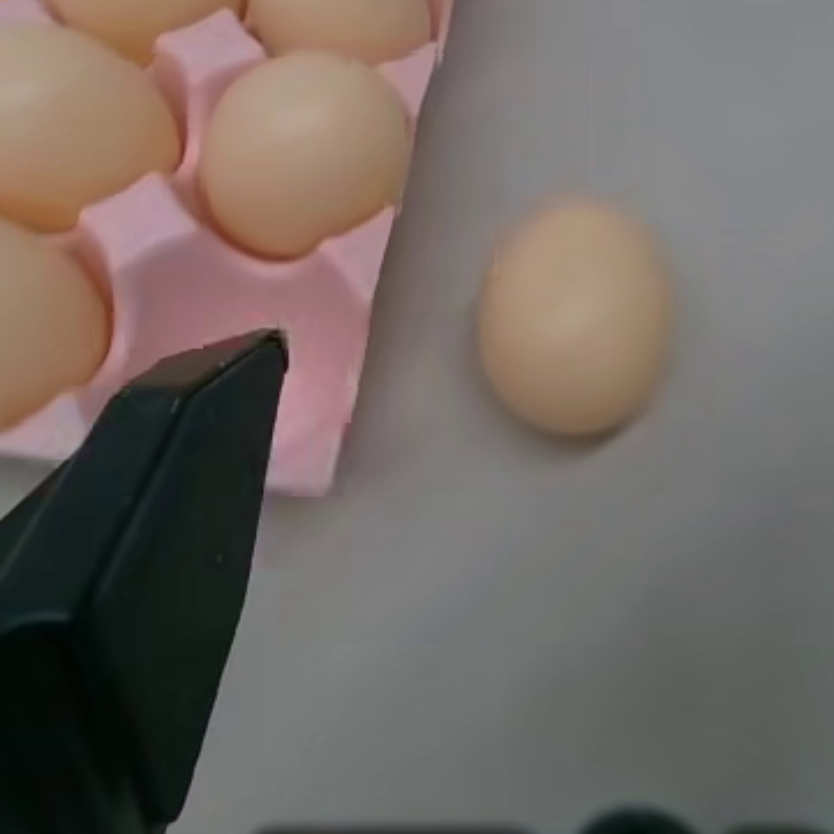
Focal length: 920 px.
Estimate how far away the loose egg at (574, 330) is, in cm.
17.2
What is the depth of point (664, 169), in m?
0.21
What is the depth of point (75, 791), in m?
0.06
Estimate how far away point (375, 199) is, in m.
0.17
